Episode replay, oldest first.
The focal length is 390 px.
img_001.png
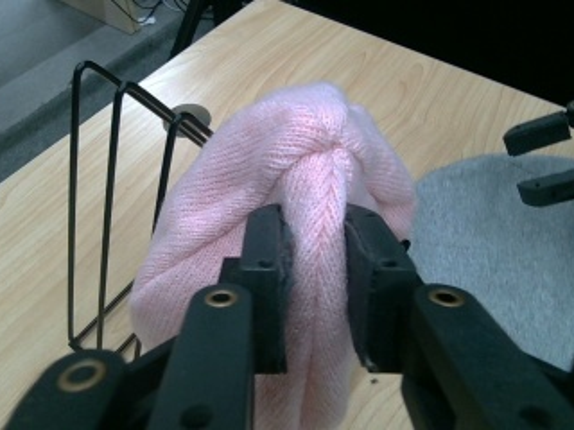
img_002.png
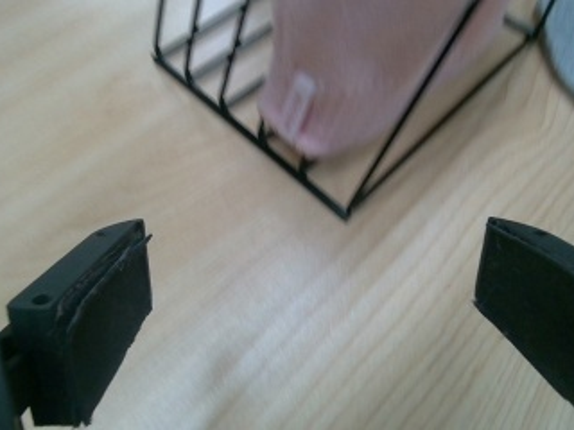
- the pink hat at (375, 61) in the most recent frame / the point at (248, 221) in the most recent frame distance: 0.09 m
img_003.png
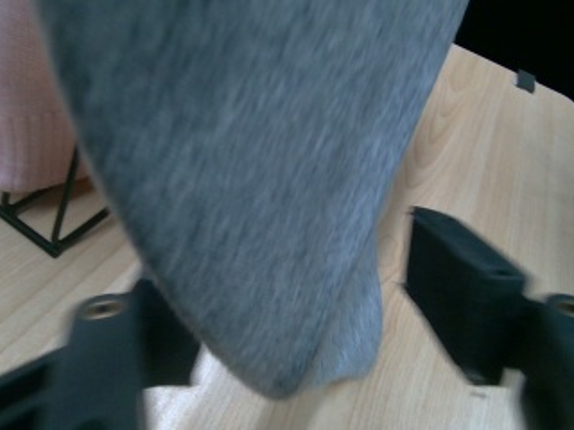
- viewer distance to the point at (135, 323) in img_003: 0.07 m
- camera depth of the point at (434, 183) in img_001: 0.35 m
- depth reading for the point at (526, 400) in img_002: 0.16 m
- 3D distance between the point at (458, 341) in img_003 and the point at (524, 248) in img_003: 0.23 m
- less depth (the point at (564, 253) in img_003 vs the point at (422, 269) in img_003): the point at (422, 269) in img_003
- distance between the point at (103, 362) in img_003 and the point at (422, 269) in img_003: 0.07 m
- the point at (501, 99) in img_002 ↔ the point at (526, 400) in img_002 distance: 0.16 m
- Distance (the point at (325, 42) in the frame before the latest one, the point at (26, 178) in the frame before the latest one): 0.17 m
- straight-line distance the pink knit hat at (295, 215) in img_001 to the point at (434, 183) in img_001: 0.29 m
